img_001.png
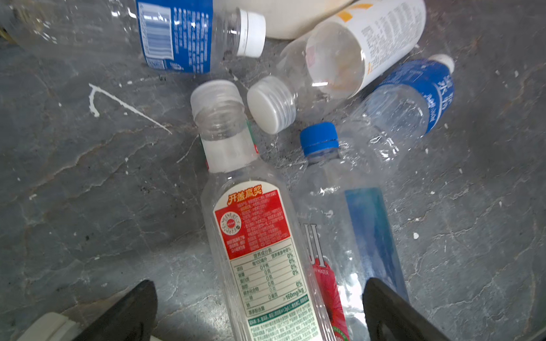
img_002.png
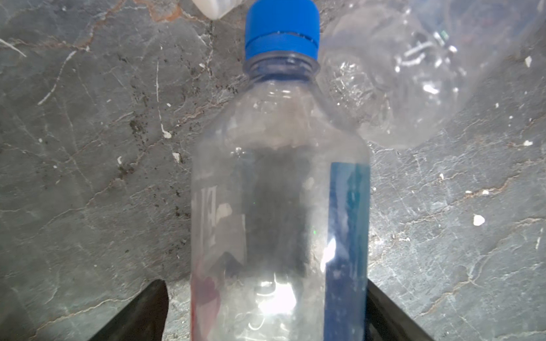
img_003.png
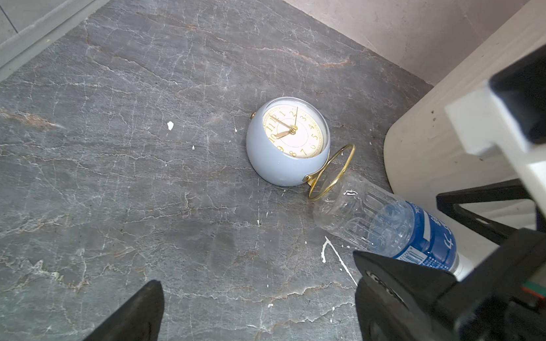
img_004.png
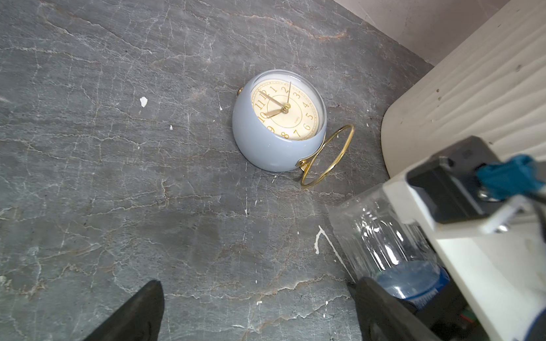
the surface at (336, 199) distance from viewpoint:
24.1 centimetres
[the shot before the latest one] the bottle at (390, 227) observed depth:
20.6 centimetres
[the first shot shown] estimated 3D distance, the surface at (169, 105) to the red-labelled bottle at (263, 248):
13.6 centimetres
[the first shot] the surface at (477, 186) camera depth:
30.3 centimetres
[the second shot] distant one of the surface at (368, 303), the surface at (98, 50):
the surface at (98, 50)
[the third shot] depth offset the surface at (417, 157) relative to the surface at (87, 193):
8.6 centimetres
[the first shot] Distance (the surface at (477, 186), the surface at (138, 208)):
39.4 centimetres
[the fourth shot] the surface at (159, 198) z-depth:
17.5 centimetres
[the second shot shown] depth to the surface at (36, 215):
11.1 centimetres
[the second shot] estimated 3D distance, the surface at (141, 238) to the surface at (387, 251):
14.5 centimetres
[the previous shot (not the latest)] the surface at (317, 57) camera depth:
37.1 centimetres
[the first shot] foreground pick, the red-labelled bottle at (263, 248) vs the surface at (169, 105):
the red-labelled bottle at (263, 248)
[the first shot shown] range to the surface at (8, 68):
14.8 centimetres
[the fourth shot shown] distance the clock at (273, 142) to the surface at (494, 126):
17.8 centimetres
